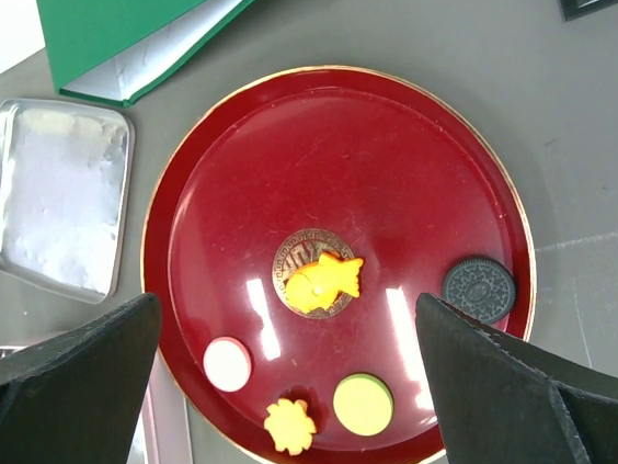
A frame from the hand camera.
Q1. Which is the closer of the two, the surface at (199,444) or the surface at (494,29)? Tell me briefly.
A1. That's the surface at (494,29).

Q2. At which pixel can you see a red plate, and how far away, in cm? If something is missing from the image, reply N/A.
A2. (386,163), 31.2 cm

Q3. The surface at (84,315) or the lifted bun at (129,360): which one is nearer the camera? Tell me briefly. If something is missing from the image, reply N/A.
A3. N/A

